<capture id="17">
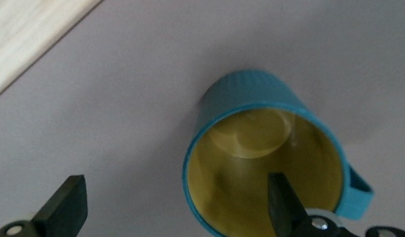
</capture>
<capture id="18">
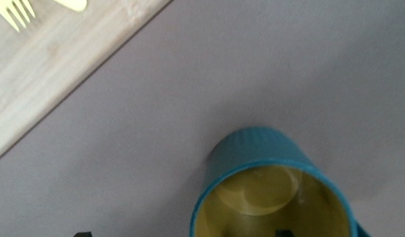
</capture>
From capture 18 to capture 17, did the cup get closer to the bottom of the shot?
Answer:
No.
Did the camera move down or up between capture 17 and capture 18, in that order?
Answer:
Up.
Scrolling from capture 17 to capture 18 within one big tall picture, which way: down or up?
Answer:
Up.
